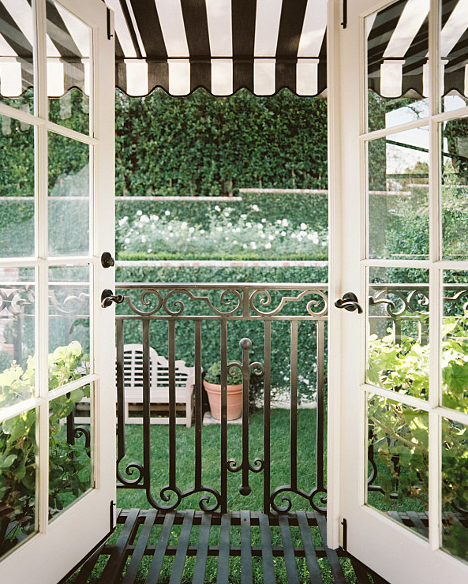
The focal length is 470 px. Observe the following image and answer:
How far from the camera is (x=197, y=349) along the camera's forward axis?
7.08ft

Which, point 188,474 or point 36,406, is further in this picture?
point 188,474

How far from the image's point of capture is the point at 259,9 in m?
2.12

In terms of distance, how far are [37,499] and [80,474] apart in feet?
0.75

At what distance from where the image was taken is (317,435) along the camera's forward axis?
7.13 ft

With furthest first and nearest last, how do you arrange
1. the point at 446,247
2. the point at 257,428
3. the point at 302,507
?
1. the point at 257,428
2. the point at 302,507
3. the point at 446,247

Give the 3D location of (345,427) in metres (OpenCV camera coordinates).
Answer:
(0.41, 0.50, 1.72)

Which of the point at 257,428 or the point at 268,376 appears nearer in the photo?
the point at 268,376

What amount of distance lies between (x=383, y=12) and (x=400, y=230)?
0.75 m

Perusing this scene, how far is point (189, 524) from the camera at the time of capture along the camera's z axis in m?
1.96

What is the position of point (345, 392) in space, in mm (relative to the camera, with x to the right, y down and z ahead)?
(413, 373, 1725)

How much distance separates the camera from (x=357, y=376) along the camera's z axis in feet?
5.49

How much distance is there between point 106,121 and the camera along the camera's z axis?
180 cm

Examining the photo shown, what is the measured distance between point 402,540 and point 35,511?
46.3 inches

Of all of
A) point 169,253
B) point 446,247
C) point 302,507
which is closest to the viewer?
point 446,247

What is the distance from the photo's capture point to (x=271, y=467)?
10.8 feet

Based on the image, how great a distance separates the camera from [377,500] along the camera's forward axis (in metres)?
1.62

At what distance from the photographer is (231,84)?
256 cm

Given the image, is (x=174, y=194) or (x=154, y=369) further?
(x=174, y=194)

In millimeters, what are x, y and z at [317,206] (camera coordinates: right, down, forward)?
(913, -935, 5085)

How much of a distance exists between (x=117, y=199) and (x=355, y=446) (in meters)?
4.10

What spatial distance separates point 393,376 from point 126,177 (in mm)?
4333

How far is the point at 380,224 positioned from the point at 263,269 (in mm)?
3195
